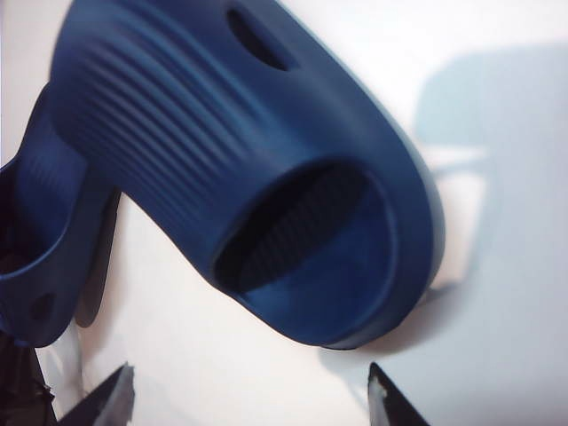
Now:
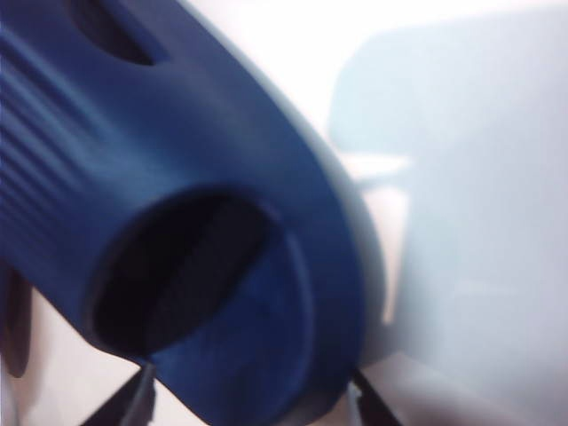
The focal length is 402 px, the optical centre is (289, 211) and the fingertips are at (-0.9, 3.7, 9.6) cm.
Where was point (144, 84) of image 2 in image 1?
[284, 84]
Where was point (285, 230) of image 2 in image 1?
[382, 194]
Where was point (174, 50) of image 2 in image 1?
[300, 60]
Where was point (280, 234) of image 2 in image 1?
[377, 197]
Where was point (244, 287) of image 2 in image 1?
[334, 241]
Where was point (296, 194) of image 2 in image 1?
[390, 173]
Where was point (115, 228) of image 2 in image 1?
[263, 185]
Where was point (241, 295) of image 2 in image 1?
[330, 247]
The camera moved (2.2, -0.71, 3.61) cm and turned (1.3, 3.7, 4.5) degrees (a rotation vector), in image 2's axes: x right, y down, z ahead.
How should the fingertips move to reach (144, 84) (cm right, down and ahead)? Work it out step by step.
In image 1: (284, 84)
Lens distortion: small
Corrected for the turn = (284, 84) rotated by (-1.3, -3.7, -4.5) degrees = (249, 95)
Disparity in x = 249 - 144 = 105 px
Pixels from centre = 249 - 289 = -40 px
Depth = (focal length * move right - pixels from centre * move ahead) / disparity = (402 * 2.2 - (-40) * 3.61) / 105 = (884.4 - (-144.4)) / 105 = 1028.8 / 105 = 9.8 cm
Right of the camera = (x - centre x) * depth / focal length = (144 - 289) * 9.8 / 402 = -3.5 cm
Down from the camera = (y - centre y) * depth / focal length = (84 - 211) * 9.8 / 402 = -3.1 cm
From the fingertips = (right, down, depth) - fingertips = (-3.5, -3.1, 9.8) - (-0.9, 3.7, 9.6) = (-2.6, -6.8, 0.2) cm
Between the fingers? no
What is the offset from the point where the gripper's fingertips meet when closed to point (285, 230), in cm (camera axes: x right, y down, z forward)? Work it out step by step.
In image 1: (382, 194)
Lens distortion: small
Corrected for the turn = (382, 194) rotated by (-1.3, -3.7, -4.5) degrees = (354, 197)
Disparity in x = 354 - 285 = 69 px
Pixels from centre = 354 - 289 = 65 px
Depth = (focal length * move right - pixels from centre * move ahead) / disparity = (402 * 2.2 - 65 * 3.61) / 69 = (884.4 - 234.65) / 69 = 649.75 / 69 = 9.4 cm
Right of the camera = (x - centre x) * depth / focal length = (285 - 289) * 9.4 / 402 = -0.1 cm
Down from the camera = (y - centre y) * depth / focal length = (230 - 211) * 9.4 / 402 = 0.4 cm
From the fingertips = (right, down, depth) - fingertips = (-0.1, 0.4, 9.4) - (-0.9, 3.7, 9.6) = (0.8, -3.3, -0.2) cm
Between the fingers? no
